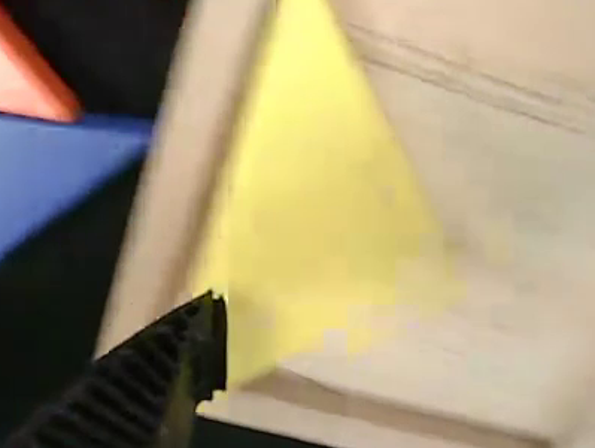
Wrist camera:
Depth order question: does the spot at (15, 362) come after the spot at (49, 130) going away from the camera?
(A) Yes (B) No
A
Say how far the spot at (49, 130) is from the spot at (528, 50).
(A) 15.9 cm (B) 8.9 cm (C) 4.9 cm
B
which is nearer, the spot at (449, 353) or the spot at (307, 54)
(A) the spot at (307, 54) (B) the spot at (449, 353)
A
